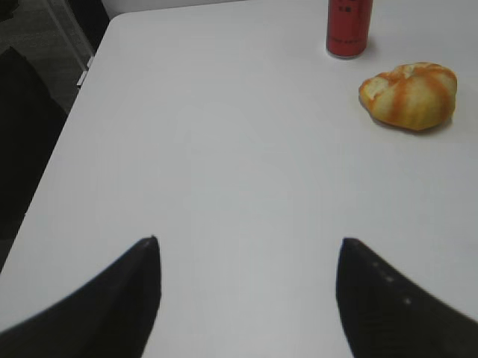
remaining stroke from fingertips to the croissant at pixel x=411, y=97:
11.7 inches.
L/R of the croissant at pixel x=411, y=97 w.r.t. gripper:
Right.
